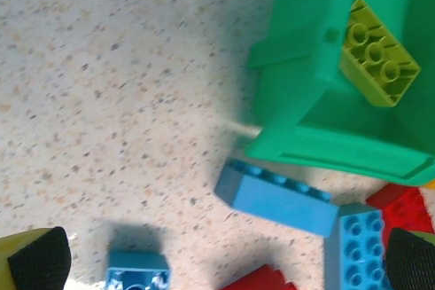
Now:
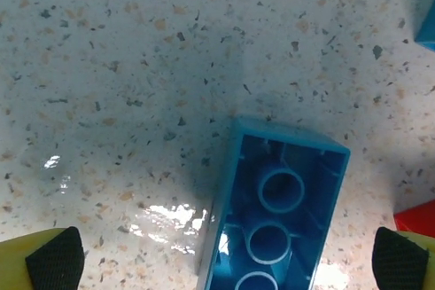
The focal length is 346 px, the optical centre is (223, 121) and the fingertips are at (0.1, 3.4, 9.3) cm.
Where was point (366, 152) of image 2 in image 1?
[192, 259]
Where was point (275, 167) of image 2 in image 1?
[130, 283]
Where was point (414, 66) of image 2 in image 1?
[215, 206]
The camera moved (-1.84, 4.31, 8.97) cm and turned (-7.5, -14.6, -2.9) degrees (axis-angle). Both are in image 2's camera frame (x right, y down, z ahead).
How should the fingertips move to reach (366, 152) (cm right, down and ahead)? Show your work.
Match in image 1: (192, 259)
Lens distortion: small
Corrected for the turn = (192, 259) rotated by (7.5, 14.6, 2.9) degrees = (275, 210)
Shift in x = 275 - 366 = -91 px
Pixels from centre = 275 - 223 = 52 px
Depth = (focal length · move right - pixels from centre · move ahead) / shift = (346 · (-1.84) - 52 · 8.97) / (-91) = (-636.64 - 466.44) / (-91) = -1103.08 / (-91) = 12.1 cm
Right of the camera = (x - centre x) · depth / focal length = (366 - 223) · 12.1 / 346 = 5.0 cm
Down from the camera = (y - centre y) · depth / focal length = (152 - 121) · 12.1 / 346 = 1.1 cm
Offset = (right, down, depth) - fingertips = (5.0, 1.1, 12.1) - (0.1, 3.4, 9.3) = (4.9, -2.3, 2.8) cm
Between the fingers? no
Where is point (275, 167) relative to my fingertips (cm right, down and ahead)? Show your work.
Match in image 1: (130, 283)
Lens distortion: small
Corrected for the turn = (130, 283) rotated by (7.5, 14.6, 2.9) degrees = (216, 224)
Shift in x = 216 - 275 = -59 px
Pixels from centre = 216 - 223 = -7 px
Depth = (focal length · move right - pixels from centre · move ahead) / shift = (346 · (-1.84) - (-7) · 8.97) / (-59) = (-636.64 - (-62.79)) / (-59) = -573.85 / (-59) = 9.7 cm
Right of the camera = (x - centre x) · depth / focal length = (275 - 223) · 9.7 / 346 = 1.5 cm
Down from the camera = (y - centre y) · depth / focal length = (167 - 121) · 9.7 / 346 = 1.3 cm
Offset = (right, down, depth) - fingertips = (1.5, 1.3, 9.7) - (0.1, 3.4, 9.3) = (1.4, -2.1, 0.4) cm
Between the fingers? maybe
